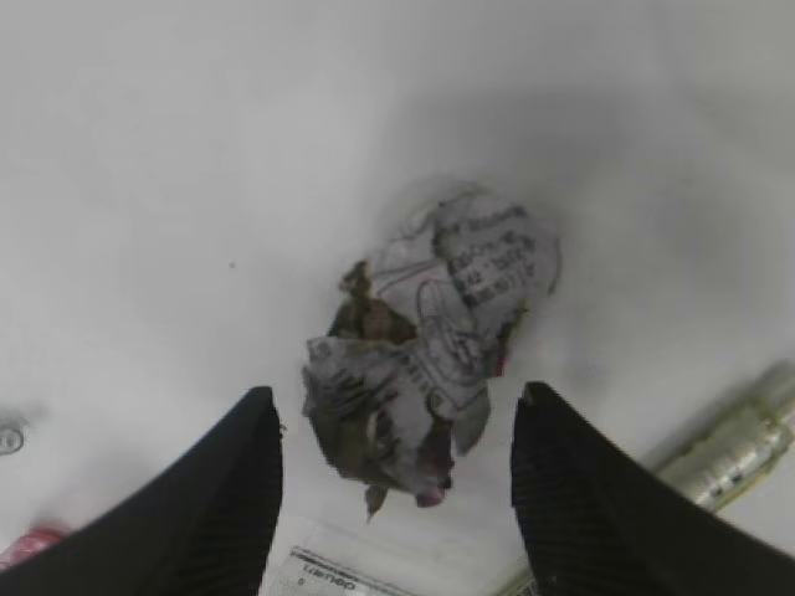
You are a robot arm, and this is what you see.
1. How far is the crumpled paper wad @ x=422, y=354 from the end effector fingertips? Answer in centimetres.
Approximately 1.6 cm.
